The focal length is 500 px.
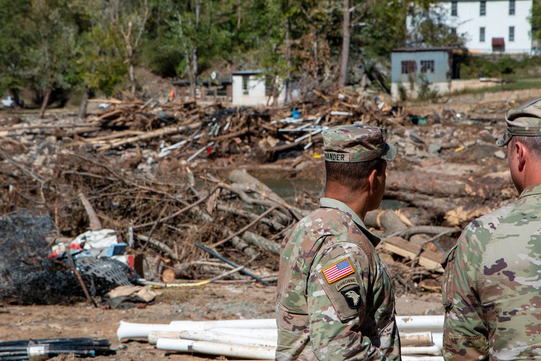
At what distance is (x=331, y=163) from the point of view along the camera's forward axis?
6.63 feet

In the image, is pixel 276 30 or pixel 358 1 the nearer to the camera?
pixel 276 30

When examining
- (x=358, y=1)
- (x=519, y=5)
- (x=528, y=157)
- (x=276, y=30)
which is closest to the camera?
(x=528, y=157)

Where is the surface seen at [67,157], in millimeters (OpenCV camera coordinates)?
(-3925, -439, 9750)

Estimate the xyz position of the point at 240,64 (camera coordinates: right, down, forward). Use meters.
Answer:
(-2.46, -9.49, 41.38)

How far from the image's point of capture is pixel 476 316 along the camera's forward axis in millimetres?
1829

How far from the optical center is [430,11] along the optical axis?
1748 inches

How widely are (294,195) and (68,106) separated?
4521 cm

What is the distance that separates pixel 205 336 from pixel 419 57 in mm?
35081

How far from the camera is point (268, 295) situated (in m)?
6.64

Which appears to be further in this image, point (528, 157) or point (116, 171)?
point (116, 171)

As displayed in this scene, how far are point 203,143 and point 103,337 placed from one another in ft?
46.4

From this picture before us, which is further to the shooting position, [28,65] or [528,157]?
[28,65]

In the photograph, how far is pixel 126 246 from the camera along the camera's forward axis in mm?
7535

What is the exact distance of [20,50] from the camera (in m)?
37.8

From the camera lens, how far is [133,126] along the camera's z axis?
2064 centimetres

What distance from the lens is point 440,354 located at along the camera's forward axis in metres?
3.97

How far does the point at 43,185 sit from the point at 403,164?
1221 cm

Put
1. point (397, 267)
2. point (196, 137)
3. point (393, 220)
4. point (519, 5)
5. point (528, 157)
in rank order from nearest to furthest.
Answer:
point (528, 157) < point (397, 267) < point (393, 220) < point (196, 137) < point (519, 5)

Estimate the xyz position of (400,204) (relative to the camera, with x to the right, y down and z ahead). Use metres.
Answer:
(2.81, 0.52, 10.96)

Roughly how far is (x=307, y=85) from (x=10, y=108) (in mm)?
33267

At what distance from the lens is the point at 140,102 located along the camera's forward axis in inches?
826

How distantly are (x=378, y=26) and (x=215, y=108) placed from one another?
22.3 meters
